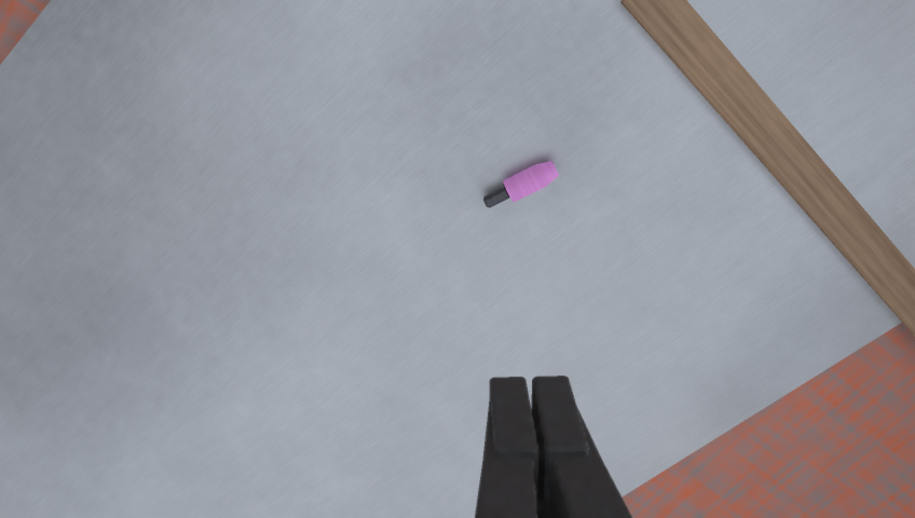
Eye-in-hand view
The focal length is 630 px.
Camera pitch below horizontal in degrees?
69 degrees.
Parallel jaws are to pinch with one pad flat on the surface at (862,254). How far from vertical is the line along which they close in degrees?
0 degrees.
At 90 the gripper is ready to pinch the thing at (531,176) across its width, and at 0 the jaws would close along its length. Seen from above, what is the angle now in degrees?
26 degrees.
